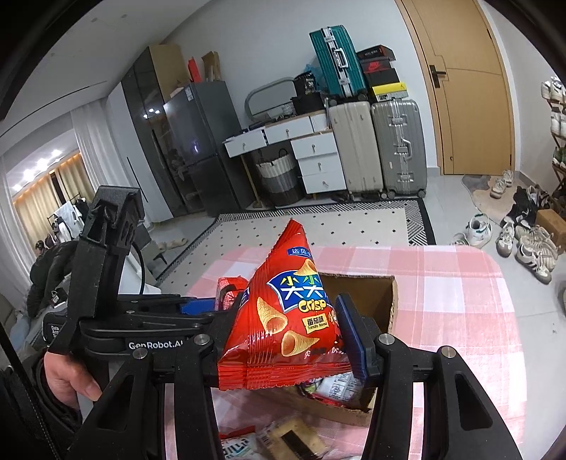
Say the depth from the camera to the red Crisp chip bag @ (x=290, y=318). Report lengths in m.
Its depth is about 0.089 m.
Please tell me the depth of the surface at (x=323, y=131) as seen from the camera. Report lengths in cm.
That's 144.0 cm.
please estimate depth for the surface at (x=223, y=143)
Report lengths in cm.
Estimated at 176.9 cm.
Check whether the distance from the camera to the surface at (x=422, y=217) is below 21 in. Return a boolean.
False
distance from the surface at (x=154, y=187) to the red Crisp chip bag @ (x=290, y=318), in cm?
Roughly 315.9 cm.
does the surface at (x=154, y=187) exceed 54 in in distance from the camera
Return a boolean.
True
